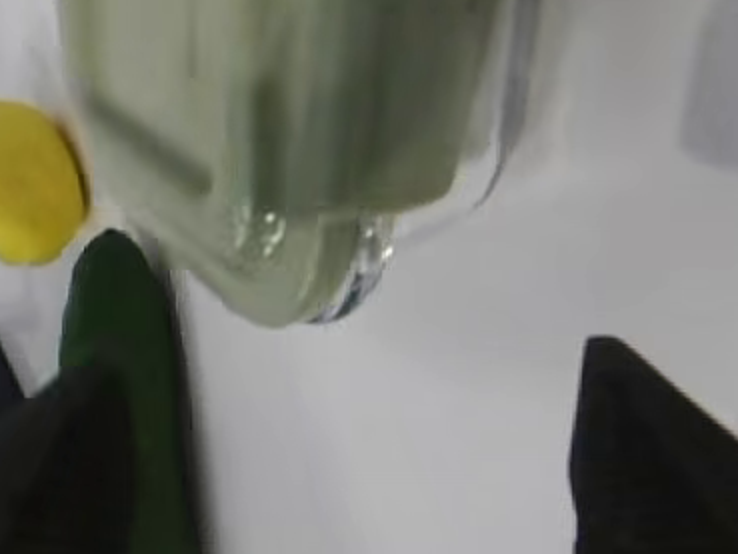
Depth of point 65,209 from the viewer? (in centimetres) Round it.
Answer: roughly 37 cm
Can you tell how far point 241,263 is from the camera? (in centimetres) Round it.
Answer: roughly 16 cm
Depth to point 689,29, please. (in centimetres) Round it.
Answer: roughly 15 cm
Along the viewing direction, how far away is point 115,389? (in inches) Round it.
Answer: roughly 4 in
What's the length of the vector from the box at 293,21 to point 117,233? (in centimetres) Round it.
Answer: roughly 21 cm
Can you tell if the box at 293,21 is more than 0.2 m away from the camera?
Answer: no
